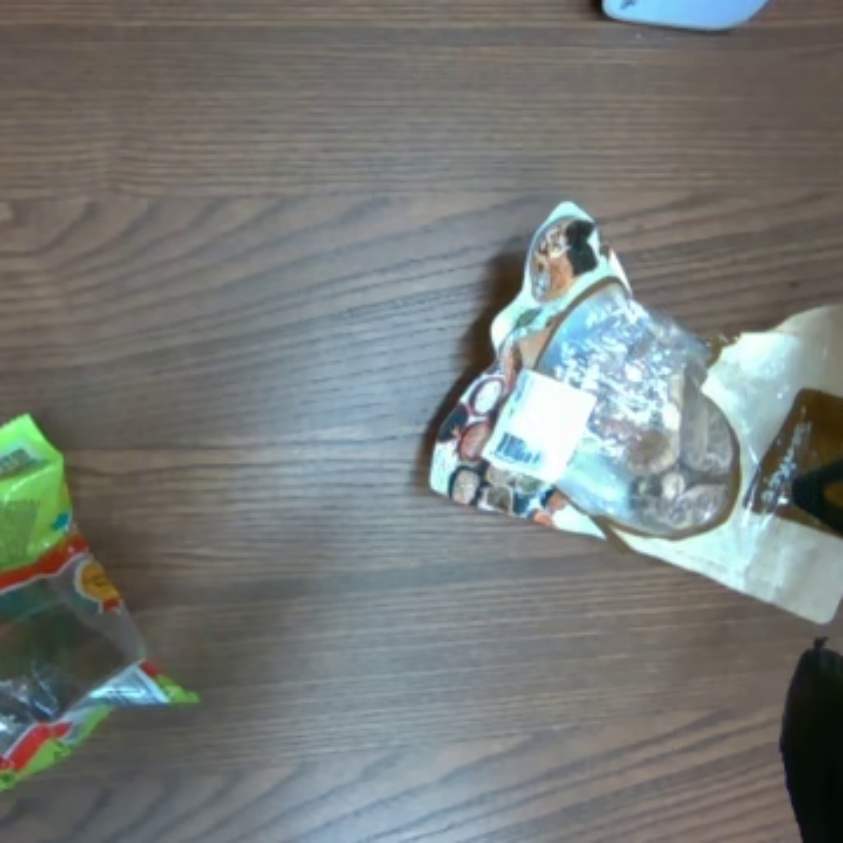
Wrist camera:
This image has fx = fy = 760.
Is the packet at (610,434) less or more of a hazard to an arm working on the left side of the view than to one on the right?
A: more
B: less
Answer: B
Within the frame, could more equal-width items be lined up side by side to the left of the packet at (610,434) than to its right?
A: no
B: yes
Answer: B
